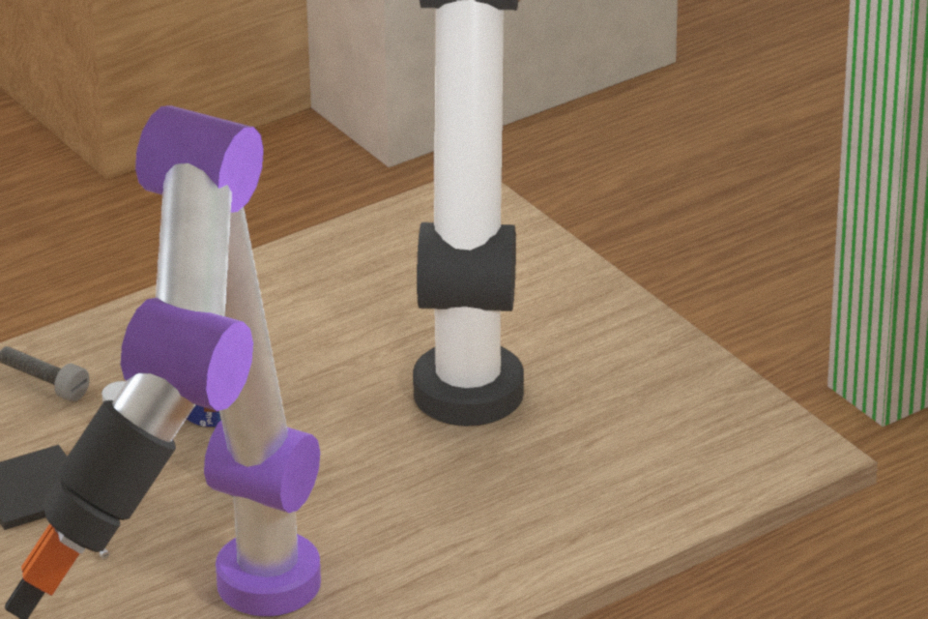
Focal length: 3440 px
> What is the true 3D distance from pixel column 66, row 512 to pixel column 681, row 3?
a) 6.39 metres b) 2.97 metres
b
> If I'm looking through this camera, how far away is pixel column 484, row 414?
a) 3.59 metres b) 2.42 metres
a
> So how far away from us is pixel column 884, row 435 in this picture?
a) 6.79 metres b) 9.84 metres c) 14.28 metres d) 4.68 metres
d
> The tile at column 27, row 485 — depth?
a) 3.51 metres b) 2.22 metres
a
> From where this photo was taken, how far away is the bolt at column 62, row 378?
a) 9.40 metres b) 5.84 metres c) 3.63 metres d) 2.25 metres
c
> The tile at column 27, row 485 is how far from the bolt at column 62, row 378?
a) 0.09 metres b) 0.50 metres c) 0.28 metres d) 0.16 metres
d
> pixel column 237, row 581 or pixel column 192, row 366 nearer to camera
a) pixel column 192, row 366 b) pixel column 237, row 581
a
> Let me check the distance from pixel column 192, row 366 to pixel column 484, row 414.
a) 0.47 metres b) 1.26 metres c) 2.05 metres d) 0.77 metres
d
